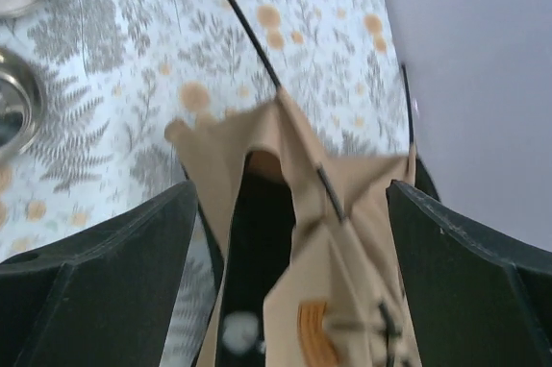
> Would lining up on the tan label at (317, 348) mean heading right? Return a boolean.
true
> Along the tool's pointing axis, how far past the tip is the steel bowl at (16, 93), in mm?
That'd be 224 millimeters.
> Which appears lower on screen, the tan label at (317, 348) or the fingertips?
The tan label at (317, 348) is lower in the image.
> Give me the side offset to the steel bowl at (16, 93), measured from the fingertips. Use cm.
I'd say 31.0 centimeters left.
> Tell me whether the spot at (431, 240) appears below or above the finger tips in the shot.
In the shot, the spot at (431, 240) is below the finger tips.
